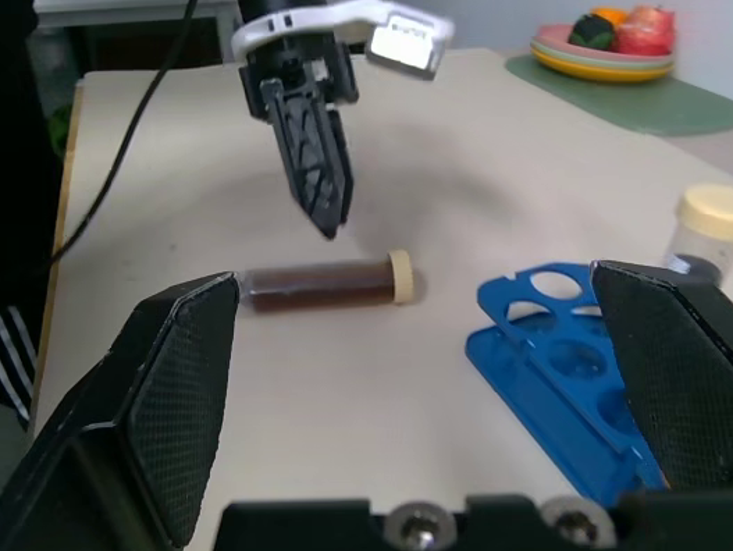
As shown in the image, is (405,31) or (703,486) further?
(405,31)

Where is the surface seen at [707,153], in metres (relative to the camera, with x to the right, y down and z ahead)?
(0.356, -0.127, 0.565)

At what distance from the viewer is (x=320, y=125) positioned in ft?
0.957

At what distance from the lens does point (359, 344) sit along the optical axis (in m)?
0.326

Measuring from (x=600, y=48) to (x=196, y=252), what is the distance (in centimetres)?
62.2

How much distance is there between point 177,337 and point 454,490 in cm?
21.0

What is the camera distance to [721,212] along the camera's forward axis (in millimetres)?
235

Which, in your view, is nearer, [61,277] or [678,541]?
[678,541]

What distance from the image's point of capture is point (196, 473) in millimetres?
78

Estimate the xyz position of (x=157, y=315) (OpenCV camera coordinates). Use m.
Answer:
(-0.028, 0.005, 0.076)

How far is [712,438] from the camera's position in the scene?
67 millimetres

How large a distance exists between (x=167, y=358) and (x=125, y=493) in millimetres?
16

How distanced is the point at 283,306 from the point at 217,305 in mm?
253

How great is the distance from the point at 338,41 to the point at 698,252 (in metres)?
0.214

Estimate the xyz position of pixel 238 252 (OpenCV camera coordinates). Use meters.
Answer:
(-0.091, -0.016, 0.397)

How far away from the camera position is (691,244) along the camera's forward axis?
0.247 m

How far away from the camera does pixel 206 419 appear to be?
8.3cm

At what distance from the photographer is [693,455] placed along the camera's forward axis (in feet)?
0.235

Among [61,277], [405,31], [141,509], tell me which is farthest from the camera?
[61,277]

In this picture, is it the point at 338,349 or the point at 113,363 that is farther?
the point at 338,349

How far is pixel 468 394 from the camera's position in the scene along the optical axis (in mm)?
299

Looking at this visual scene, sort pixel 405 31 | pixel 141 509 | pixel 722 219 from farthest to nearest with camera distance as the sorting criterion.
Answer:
pixel 405 31 > pixel 722 219 > pixel 141 509

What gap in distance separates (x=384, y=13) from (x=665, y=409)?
26.9 cm
